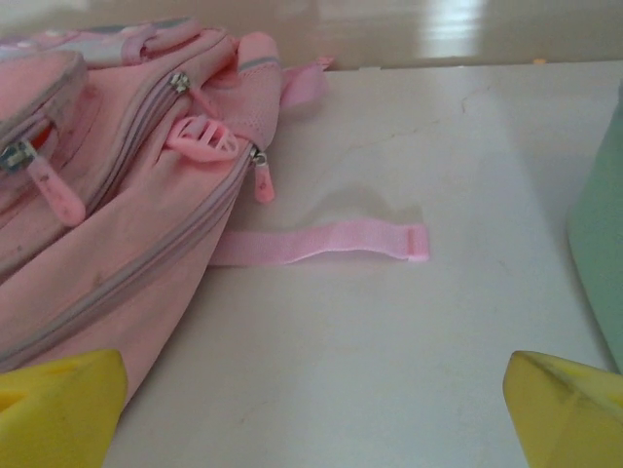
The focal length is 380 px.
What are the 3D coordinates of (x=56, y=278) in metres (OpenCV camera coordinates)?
(-0.098, 0.017, 0.146)

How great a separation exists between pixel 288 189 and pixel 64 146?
14.2 cm

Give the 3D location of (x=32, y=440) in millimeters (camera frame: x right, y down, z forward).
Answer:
(-48, 36, 66)

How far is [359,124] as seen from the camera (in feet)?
1.074

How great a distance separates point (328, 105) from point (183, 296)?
23.7cm

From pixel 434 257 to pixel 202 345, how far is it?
0.136 m

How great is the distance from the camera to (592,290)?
17.1cm

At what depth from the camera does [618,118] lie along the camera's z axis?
6.32 inches

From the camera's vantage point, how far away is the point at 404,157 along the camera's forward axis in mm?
284

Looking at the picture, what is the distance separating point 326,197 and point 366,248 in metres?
0.058

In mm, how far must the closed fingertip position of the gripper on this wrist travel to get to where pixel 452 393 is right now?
100

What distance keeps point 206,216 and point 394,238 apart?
0.359 ft

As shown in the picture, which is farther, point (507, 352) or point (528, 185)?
point (528, 185)

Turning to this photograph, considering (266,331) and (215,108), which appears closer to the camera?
(266,331)

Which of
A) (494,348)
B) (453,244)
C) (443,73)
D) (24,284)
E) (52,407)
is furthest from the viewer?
(443,73)

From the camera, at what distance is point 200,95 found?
25.1 cm

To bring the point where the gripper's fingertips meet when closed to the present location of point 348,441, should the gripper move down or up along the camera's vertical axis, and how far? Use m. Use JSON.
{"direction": "down", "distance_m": 0.053}

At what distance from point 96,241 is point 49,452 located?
0.105m

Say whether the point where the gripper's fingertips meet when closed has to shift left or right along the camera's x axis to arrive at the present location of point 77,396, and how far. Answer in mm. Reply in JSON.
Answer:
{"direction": "left", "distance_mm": 49}

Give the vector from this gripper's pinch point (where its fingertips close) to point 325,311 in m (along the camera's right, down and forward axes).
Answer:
(0.007, 0.008, 0.111)

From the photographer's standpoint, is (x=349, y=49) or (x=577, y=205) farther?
(x=349, y=49)

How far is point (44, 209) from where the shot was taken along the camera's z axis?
0.160m

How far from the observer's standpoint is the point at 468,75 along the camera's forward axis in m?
0.352

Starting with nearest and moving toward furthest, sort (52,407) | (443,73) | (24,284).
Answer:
(52,407)
(24,284)
(443,73)

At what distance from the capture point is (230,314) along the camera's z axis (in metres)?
0.213

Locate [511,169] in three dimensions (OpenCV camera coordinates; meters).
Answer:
(0.136, -0.044, 0.256)

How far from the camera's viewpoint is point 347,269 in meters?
0.221
